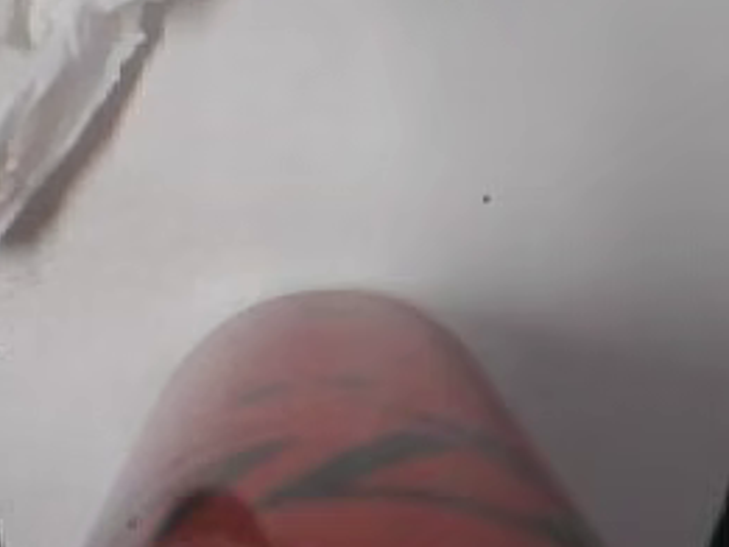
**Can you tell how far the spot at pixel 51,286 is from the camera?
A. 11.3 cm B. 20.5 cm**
B

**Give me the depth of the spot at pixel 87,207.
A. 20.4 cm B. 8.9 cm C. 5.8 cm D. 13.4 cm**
A

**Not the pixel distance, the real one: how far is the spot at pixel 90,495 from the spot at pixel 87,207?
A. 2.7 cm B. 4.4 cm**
B

